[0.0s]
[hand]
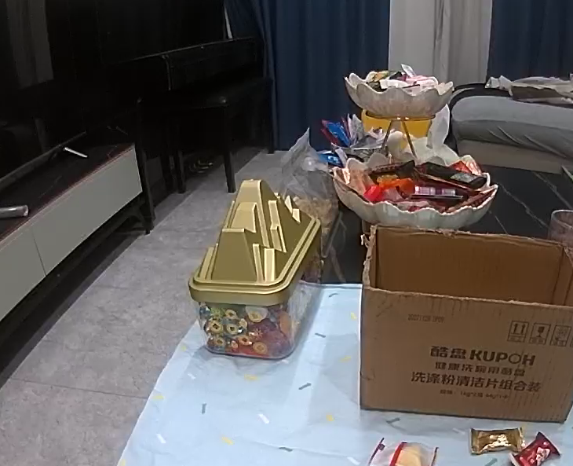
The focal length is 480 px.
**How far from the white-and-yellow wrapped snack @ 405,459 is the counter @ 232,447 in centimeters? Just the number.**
17.7

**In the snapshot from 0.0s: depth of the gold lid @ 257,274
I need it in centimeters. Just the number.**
54.9

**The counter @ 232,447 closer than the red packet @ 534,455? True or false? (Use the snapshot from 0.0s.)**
false

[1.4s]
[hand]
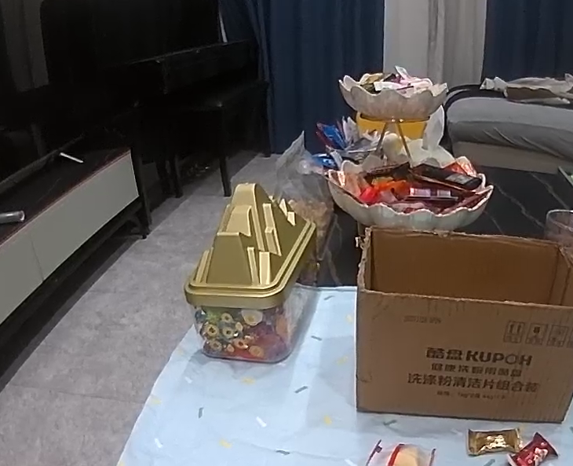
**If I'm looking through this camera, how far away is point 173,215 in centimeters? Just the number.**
222.8

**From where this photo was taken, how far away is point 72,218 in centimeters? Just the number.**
153.9

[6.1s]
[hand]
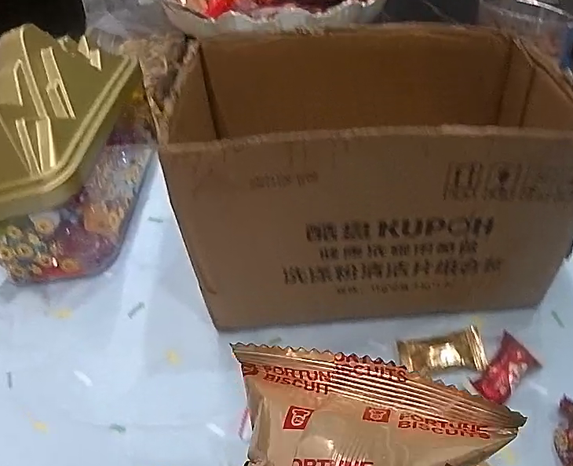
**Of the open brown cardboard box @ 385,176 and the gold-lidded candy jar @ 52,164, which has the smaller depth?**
open brown cardboard box

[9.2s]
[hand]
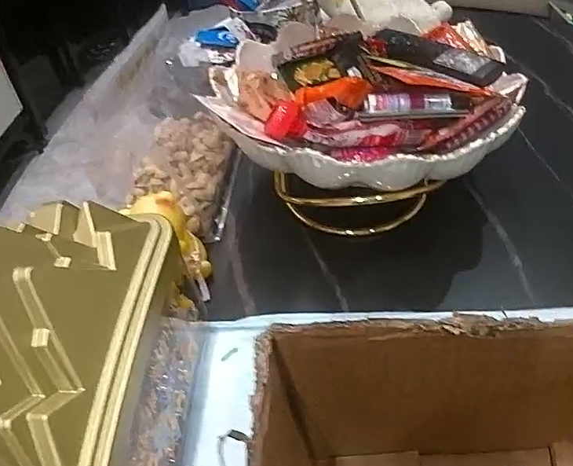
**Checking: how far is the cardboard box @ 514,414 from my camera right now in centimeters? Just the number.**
22.6

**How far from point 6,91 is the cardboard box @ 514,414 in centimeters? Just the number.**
162.5

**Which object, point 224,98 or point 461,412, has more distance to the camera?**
point 224,98

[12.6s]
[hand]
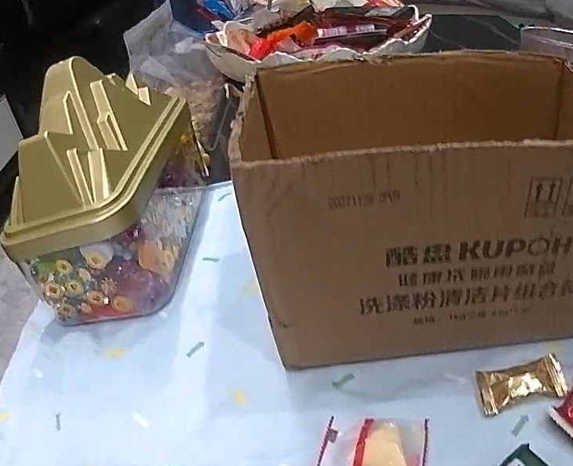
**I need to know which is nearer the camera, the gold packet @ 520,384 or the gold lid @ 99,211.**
gold packet

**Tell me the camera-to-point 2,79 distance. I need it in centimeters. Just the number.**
148.3

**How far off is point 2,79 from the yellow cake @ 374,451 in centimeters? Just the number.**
179.8

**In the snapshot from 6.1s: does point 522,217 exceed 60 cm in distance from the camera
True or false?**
false

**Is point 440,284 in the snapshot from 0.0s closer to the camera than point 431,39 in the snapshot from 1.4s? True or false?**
true

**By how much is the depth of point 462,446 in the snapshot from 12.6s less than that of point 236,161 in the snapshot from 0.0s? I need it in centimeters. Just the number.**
255.0

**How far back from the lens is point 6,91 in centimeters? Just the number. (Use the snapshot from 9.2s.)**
133.5

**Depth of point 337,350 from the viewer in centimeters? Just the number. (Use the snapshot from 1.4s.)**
58.8

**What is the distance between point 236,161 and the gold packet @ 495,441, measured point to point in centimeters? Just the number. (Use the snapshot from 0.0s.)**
250.3

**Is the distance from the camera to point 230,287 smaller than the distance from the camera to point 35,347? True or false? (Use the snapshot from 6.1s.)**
true

